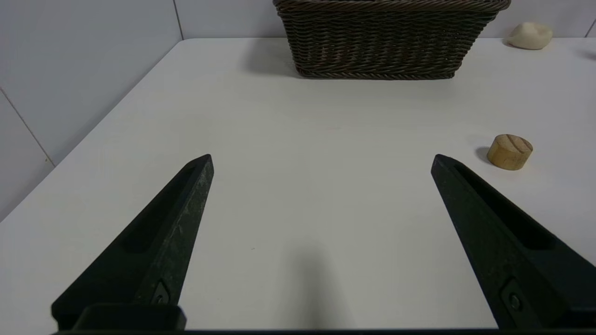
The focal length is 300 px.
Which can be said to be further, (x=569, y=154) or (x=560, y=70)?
(x=560, y=70)

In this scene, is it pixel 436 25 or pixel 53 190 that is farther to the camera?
pixel 436 25

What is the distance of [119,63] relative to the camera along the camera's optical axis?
0.42m

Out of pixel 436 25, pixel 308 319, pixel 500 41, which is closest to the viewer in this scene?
pixel 308 319

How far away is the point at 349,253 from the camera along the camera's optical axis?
238 mm

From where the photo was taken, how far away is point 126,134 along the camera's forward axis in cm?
35.8

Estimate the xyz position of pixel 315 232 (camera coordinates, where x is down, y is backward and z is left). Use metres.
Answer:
(0.056, -0.253, -0.017)

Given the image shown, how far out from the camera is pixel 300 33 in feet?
1.31

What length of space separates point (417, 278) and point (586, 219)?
6.55 inches

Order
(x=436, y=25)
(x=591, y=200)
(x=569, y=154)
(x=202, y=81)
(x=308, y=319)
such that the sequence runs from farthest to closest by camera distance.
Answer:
(x=202, y=81) > (x=436, y=25) > (x=569, y=154) > (x=591, y=200) > (x=308, y=319)

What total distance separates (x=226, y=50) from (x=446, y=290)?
50.0 centimetres

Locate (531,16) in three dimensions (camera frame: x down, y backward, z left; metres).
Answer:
(-0.280, -0.561, -0.446)

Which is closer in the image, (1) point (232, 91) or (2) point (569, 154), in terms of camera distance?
(2) point (569, 154)

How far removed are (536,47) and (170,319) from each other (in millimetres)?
709

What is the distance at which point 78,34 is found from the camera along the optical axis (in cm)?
35.2

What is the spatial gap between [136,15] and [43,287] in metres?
0.40

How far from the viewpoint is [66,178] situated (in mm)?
304

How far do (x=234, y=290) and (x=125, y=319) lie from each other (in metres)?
0.17

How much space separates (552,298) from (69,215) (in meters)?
0.33

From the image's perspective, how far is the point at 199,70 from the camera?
0.49 m

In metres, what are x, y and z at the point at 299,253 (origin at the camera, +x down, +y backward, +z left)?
(0.070, -0.239, -0.003)

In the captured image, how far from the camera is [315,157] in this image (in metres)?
0.32

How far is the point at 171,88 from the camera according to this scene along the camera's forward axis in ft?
1.45
